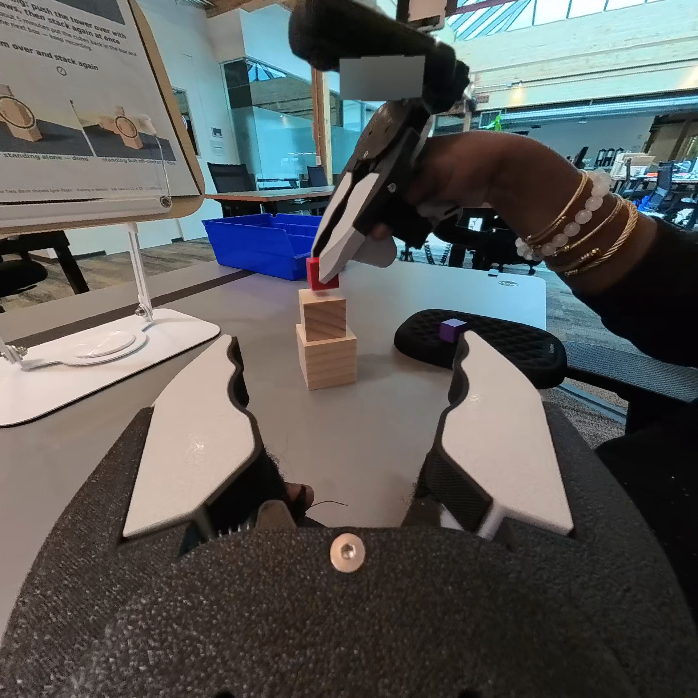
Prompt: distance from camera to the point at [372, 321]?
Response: 428 mm

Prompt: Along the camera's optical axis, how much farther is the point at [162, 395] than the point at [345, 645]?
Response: 49 mm

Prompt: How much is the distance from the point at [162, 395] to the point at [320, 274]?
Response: 182 mm

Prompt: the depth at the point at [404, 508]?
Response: 185 mm

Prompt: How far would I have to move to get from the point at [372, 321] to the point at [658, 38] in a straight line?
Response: 7533 mm

